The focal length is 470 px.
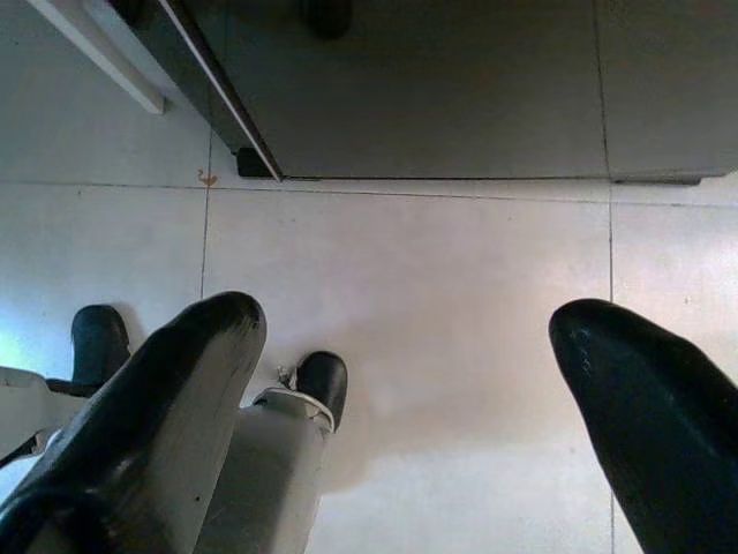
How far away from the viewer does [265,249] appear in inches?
25.85

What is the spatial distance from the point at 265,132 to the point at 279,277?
0.234 meters

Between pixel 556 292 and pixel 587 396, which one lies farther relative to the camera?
pixel 556 292

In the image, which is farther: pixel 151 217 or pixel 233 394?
pixel 151 217

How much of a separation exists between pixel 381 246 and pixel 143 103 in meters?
0.382

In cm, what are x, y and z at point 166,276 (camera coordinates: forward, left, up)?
(65.6, 29.0, -0.4)

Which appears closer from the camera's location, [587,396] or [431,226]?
[587,396]

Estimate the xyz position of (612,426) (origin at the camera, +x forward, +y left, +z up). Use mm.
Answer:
(81, -43, -27)

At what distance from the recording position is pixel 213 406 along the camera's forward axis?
0.250 feet

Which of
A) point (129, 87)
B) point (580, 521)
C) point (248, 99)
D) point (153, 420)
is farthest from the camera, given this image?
point (580, 521)

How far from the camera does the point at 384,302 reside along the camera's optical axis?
652 mm

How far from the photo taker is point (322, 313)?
0.652 m

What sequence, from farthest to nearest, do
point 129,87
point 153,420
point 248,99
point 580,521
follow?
point 580,521
point 129,87
point 248,99
point 153,420

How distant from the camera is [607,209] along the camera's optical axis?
66.4cm

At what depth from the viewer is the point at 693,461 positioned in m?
0.063

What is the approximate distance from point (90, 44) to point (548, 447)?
751 millimetres

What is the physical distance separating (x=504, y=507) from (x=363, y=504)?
0.197 metres

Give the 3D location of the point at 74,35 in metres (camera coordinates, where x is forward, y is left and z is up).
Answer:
(0.476, 0.308, 0.248)

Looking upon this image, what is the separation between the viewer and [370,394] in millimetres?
647

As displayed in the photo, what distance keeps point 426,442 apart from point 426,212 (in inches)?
12.68

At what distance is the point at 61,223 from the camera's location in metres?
0.657

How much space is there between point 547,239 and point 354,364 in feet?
1.070

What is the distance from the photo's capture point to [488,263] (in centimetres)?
65.7
